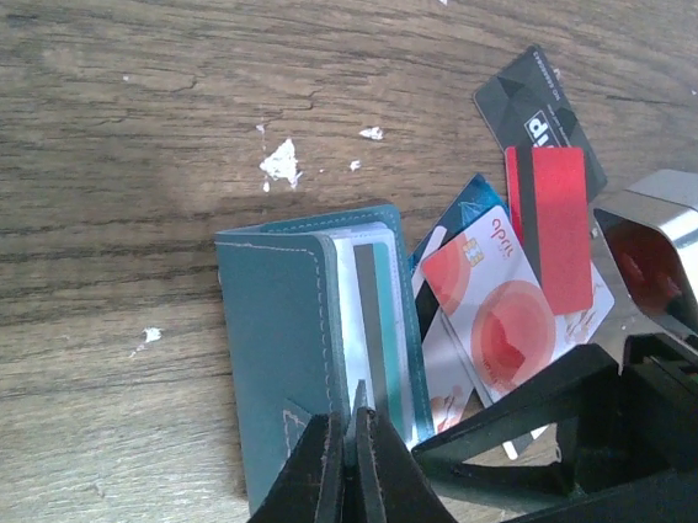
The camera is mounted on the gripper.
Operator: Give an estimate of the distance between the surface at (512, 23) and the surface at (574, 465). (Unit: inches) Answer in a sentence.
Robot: The real-world distance between the surface at (512, 23) and the surface at (574, 465) is approximately 7.9 in.
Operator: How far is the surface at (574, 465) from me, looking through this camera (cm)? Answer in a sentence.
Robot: Along the camera's viewing axis, the surface at (574, 465) is 17.0 cm out.
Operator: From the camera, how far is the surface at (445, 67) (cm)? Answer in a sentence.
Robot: The surface at (445, 67) is at a depth of 21.9 cm.
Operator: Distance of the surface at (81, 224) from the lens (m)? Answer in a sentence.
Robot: The surface at (81, 224) appears at a camera distance of 0.156 m.
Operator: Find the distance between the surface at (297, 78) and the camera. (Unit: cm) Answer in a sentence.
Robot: The distance from the camera to the surface at (297, 78) is 18.9 cm.
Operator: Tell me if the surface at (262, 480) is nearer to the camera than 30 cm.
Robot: Yes.
